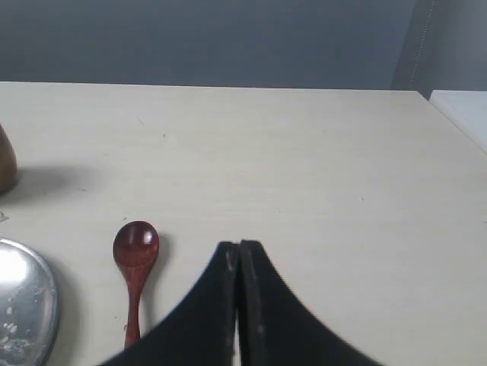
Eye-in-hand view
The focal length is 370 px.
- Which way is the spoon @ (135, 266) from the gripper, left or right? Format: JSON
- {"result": "left"}
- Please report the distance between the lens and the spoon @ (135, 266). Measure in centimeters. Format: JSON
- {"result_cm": 31.8}
